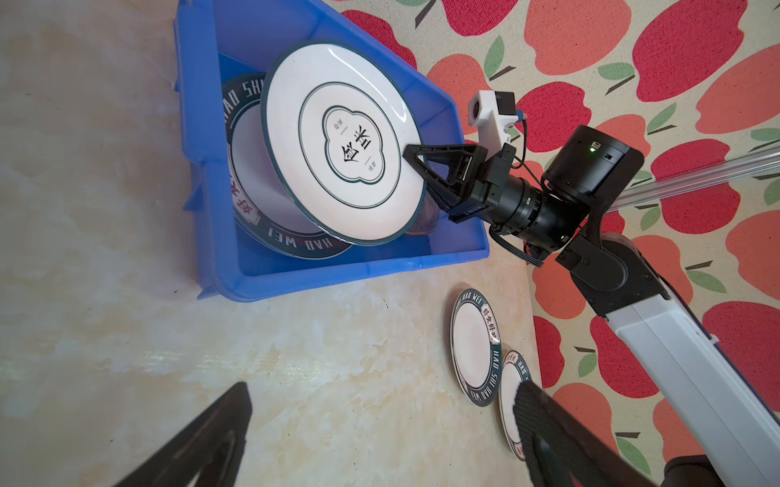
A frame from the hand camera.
> Looking down from my wrist, is the lettered-rim plate seen at (295, 246) off to my left?
Yes
> Along the tool's pointing axis, how far past the tip is the lettered-rim plate seen at (295, 246)? In centimetres, please. Round it.
16
